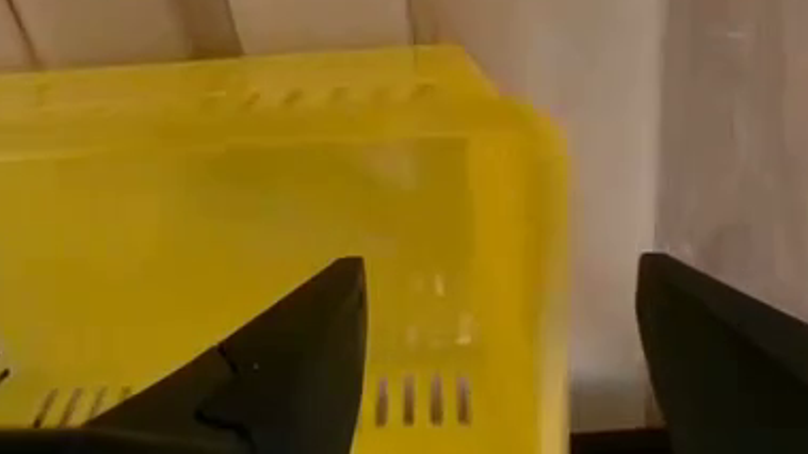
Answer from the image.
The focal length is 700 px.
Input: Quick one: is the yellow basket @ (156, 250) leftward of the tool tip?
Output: yes
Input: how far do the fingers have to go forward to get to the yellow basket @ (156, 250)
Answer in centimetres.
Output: 6.7
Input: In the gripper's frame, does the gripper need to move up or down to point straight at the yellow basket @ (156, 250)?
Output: down
